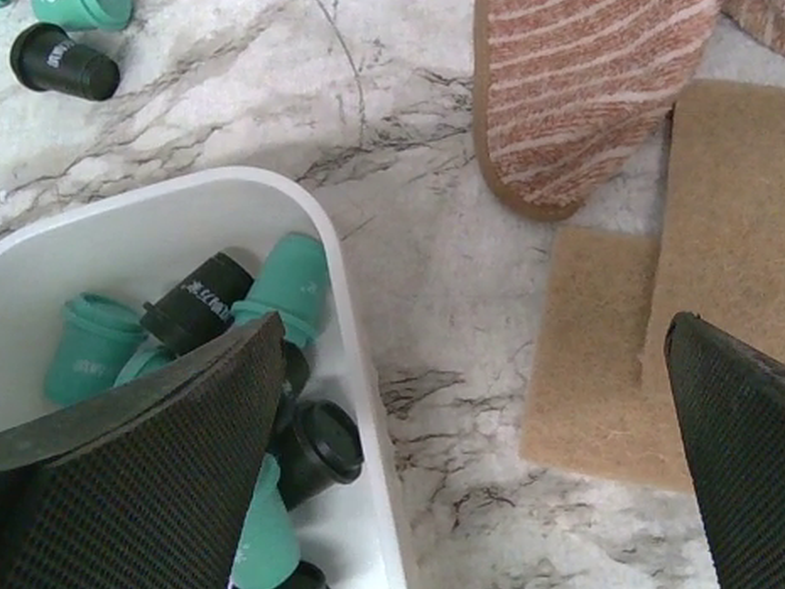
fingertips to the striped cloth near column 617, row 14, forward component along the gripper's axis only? About 18.6 centimeters.
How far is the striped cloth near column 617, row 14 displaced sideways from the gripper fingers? 6.3 centimeters right.
